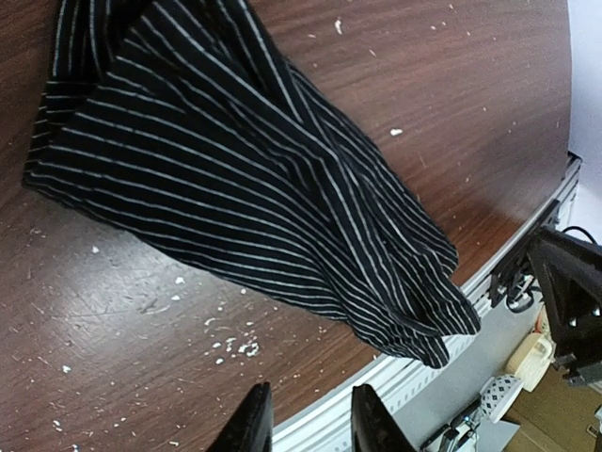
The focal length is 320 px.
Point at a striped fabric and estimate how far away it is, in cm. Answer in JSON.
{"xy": [181, 134], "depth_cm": 10.7}
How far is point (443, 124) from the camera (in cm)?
18.9
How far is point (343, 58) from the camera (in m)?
0.14
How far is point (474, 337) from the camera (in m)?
0.37
